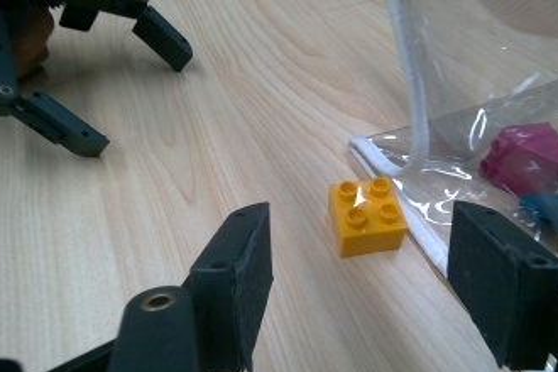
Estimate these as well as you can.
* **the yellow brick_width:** 3.4 cm
